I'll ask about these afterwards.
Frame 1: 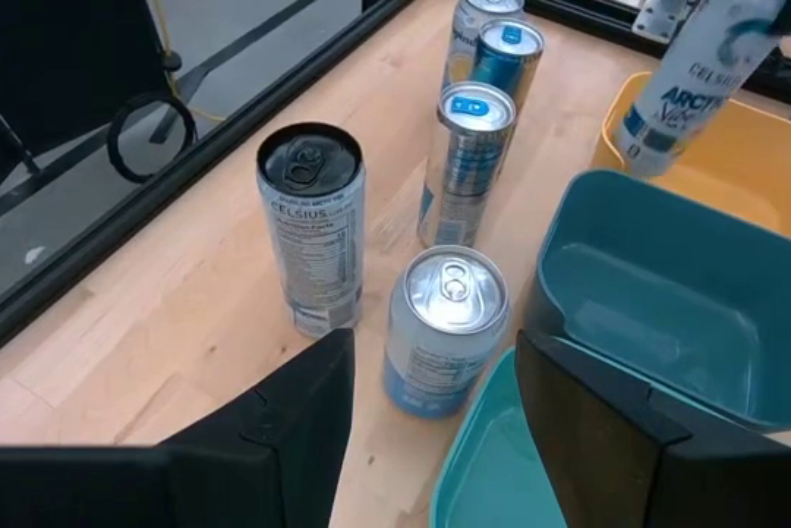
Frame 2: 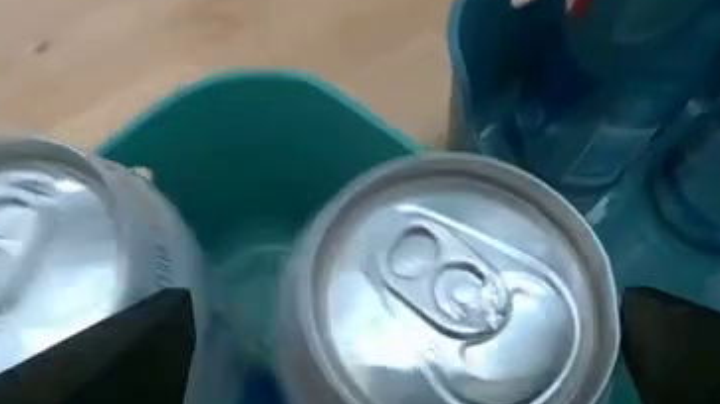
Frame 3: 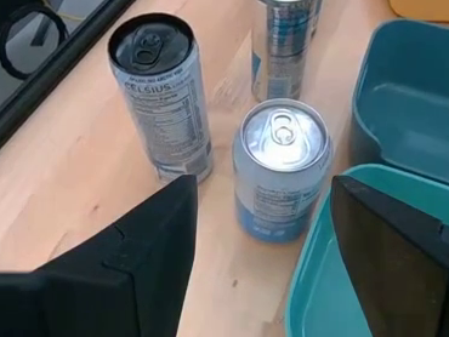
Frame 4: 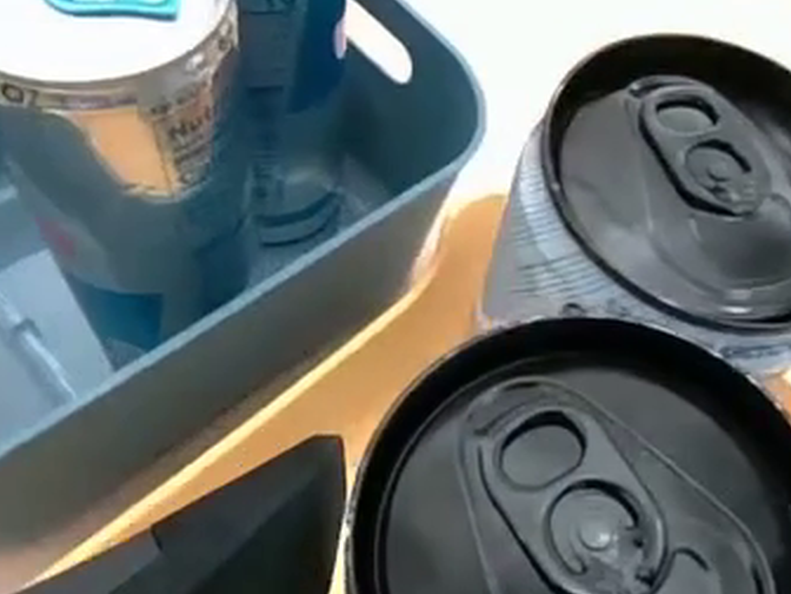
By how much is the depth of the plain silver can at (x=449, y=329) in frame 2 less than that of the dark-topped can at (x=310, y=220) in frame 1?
0.139 metres

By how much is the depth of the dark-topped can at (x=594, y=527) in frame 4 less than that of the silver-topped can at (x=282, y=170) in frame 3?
0.158 metres

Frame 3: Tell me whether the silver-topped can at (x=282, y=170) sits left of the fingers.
Nope

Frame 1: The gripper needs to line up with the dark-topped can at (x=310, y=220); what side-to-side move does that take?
Left: 0.056 metres

